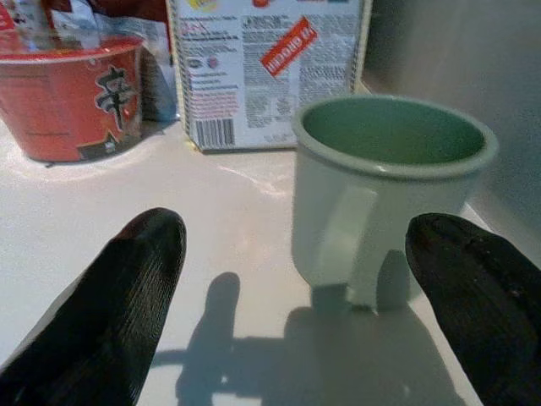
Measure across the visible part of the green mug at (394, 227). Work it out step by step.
True size: about 10.0 cm
Edge pixels: (394, 307), (395, 97)
Size in pixels = sqrt((395 - 394)^2 + (307 - 97)^2) = 210 px
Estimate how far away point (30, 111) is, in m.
0.25
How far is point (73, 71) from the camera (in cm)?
23.6
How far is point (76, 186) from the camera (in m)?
0.25
